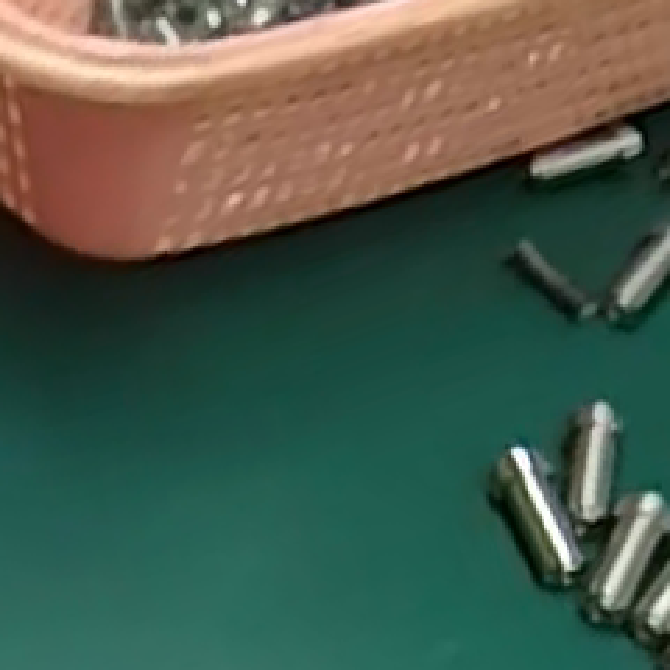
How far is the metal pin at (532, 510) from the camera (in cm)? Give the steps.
Edges: (503, 452), (575, 587)
Physical span ~ 2.8 cm
Span in the image = sqrt((575 - 503)**2 + (587 - 452)**2) = 153 px
Focal length ~ 1950 px
Distance from the camera = focal length * physical span / span in the image = 1950 * 2.8 / 153 = 35.7 cm
